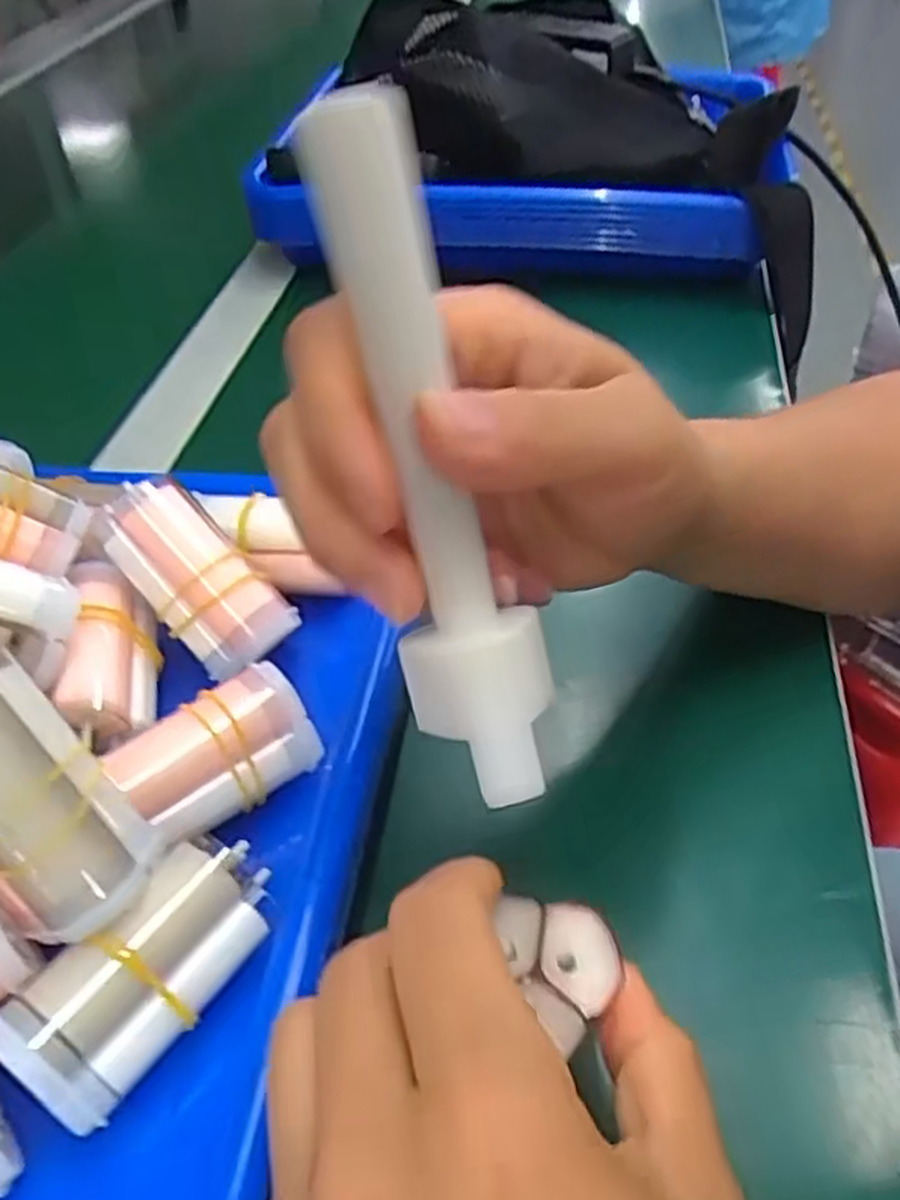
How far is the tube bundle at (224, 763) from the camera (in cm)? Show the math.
Edge pixels: (136, 810), (302, 702)
Actual size ≈ 5.7 cm
Size in the image = √((302 - 136)² + (810 - 702)²) = 198 px
Focal length ≈ 880 px
Depth = focal length · actual size / size in the image = 880 · 5.7 / 198 = 25.3 cm
